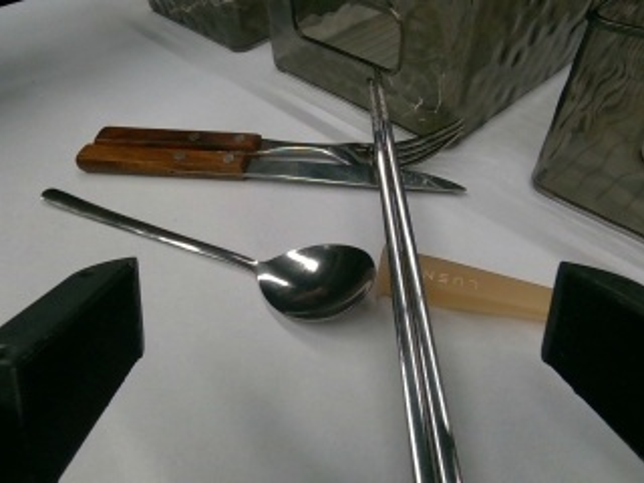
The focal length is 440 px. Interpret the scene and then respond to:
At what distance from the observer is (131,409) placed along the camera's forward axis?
146mm

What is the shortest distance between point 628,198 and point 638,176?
11 millimetres

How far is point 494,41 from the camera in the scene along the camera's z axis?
8.05 inches

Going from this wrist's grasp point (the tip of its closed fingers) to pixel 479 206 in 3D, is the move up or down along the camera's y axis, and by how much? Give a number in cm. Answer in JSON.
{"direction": "up", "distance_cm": 2.3}

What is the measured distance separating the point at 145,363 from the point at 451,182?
0.154 m

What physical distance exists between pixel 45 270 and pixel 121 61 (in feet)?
0.699

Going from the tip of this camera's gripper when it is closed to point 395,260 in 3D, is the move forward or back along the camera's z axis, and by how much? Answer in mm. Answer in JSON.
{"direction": "forward", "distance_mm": 44}

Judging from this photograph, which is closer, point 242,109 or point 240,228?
point 240,228

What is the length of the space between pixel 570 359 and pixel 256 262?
0.126 metres

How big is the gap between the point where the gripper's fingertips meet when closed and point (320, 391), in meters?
0.057

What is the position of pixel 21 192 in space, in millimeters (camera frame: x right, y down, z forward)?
(-166, -27, 231)

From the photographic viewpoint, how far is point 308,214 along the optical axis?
0.206 metres

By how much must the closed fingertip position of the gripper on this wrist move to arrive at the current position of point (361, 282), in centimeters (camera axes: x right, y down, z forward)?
(1.1, 0.8, 4.4)

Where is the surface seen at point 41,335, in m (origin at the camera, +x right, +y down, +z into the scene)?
(-0.040, 0.013, 0.060)

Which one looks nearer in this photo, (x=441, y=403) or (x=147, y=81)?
(x=441, y=403)

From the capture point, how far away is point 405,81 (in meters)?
0.223

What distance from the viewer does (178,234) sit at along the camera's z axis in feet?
0.655

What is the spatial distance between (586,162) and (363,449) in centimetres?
14.4

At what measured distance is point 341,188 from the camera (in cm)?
21.6

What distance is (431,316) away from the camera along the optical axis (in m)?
0.166

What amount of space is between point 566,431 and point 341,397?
6.9 centimetres

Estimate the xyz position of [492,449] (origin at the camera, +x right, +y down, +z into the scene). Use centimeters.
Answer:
(5.1, 6.3, 13.5)

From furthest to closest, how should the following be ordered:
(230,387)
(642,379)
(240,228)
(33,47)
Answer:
(33,47) → (240,228) → (230,387) → (642,379)

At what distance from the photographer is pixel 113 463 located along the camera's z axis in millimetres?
135

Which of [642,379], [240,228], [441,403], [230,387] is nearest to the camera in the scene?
[642,379]

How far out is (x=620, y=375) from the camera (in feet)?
0.251
